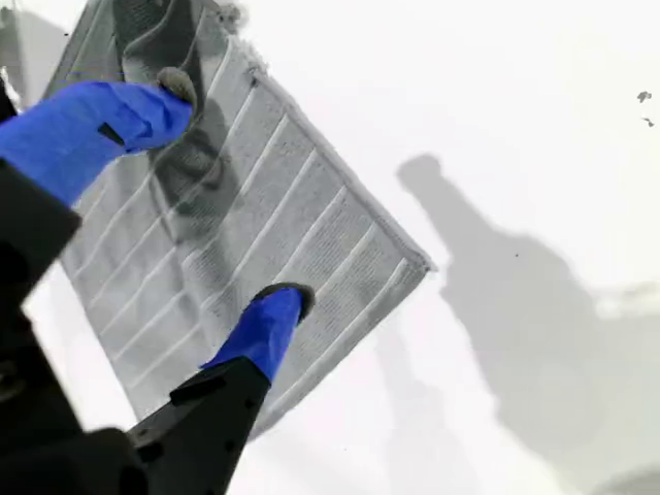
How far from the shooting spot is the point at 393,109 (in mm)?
201

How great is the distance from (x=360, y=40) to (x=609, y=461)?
200 mm

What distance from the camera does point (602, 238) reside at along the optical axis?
174 millimetres

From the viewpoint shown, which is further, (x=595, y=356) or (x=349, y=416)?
(x=349, y=416)

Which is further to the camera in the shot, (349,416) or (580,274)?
(349,416)

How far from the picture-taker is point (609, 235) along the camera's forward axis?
172mm

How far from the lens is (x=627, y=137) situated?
0.16 meters

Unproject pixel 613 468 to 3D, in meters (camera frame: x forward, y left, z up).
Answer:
(0.185, -0.111, -0.088)

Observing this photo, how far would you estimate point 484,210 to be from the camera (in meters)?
0.20

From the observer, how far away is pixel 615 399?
18.1cm

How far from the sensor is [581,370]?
0.610ft

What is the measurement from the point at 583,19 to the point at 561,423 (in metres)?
0.16

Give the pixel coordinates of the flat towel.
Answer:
(309,238)

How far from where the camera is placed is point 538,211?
18.6cm

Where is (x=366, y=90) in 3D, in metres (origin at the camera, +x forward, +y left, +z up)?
(0.203, -0.014, 0.068)

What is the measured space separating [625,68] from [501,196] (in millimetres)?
60

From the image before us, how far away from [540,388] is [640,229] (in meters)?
0.07
